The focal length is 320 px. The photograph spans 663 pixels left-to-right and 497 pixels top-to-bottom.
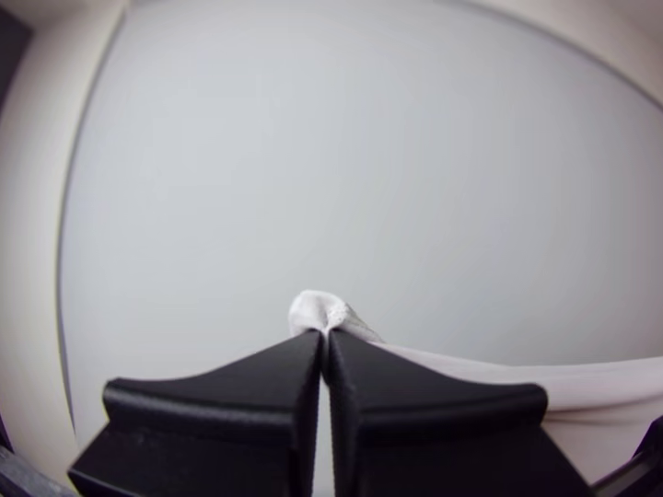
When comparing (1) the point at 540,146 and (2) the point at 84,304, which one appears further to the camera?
(2) the point at 84,304

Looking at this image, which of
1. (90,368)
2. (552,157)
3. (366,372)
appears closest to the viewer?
(366,372)

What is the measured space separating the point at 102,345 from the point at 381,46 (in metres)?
0.897

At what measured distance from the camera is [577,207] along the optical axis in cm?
52.8

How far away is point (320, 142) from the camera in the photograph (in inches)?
21.69

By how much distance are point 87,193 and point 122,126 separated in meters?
0.182

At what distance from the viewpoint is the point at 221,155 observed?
561 mm

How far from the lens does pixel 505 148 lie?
0.534 m

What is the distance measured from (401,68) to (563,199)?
42.6cm

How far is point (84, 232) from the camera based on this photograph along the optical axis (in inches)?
22.93

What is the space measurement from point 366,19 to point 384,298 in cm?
57.2

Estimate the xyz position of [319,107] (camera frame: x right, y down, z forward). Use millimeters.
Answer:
(-22, -262, 550)

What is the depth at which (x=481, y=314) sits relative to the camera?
0.544 meters

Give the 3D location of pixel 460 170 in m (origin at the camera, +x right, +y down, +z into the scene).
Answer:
(0.238, -0.143, 0.540)

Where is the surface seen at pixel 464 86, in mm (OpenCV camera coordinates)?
(266, -324, 534)

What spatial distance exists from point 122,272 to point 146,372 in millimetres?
223

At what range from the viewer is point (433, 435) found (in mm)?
39

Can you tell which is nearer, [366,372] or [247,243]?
[366,372]

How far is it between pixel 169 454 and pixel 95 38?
1.095 metres

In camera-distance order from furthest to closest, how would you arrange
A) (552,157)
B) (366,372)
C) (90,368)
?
1. (90,368)
2. (552,157)
3. (366,372)

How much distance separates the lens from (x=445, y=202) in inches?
21.42

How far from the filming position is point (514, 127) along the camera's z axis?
531 millimetres

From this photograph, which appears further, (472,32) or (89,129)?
(89,129)
